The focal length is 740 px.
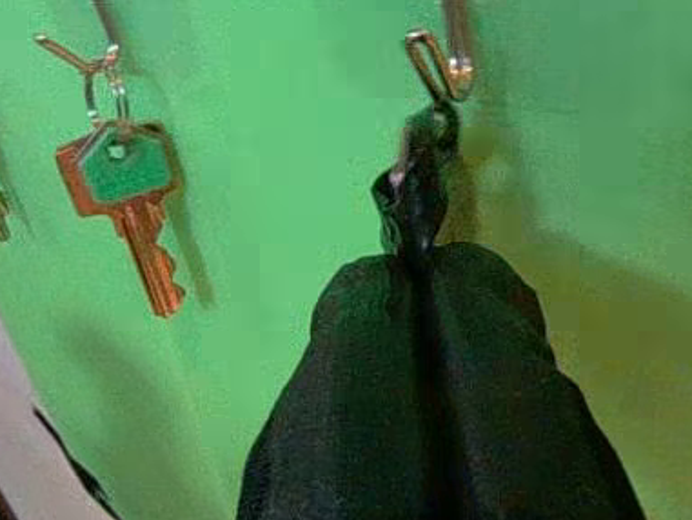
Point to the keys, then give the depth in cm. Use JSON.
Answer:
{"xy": [418, 199], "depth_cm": 9.8}

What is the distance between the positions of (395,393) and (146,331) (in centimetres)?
16.7

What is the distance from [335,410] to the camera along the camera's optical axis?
0.068 metres

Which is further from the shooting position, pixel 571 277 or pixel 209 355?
pixel 209 355

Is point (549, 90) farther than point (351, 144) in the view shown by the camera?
No

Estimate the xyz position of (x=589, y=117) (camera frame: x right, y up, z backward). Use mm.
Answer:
(30, 18, -89)

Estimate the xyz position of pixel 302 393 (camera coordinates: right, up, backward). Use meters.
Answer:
(-0.004, -0.013, -0.073)

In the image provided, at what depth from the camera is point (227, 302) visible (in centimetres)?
17.9

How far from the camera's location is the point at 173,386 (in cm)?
23.3

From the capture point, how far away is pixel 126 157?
154 mm

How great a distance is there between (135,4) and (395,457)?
11.1 centimetres

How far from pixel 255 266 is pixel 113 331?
0.338 feet

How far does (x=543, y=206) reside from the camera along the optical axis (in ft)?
0.331

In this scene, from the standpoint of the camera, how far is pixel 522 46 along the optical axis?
0.090 m

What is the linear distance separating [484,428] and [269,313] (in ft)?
0.350

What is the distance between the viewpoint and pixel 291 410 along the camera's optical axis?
72mm

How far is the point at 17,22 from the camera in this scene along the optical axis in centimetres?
17.7

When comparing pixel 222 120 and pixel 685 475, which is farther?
pixel 222 120
